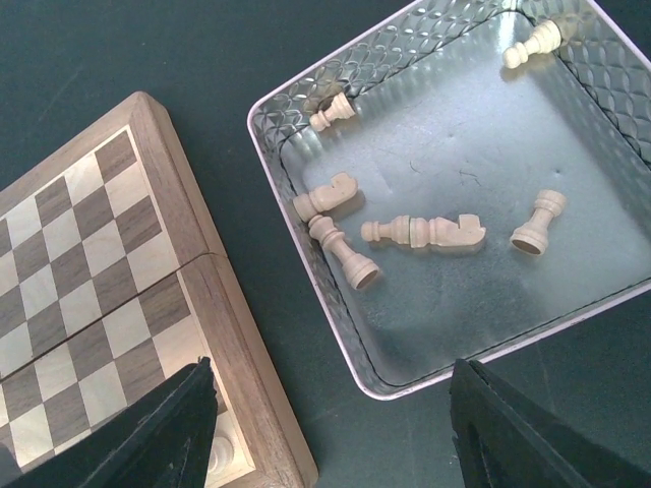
Distance between end-effector fingertips and the board seen at (120,290) (cm)? -> 20.6 cm
Tell me how far into the scene the shallow embossed metal tray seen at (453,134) sits, measured from the camera. (Unit: cm) -> 23.1 cm
The shallow embossed metal tray sideways from the fingers: how far (cm)? -> 7.1 cm right
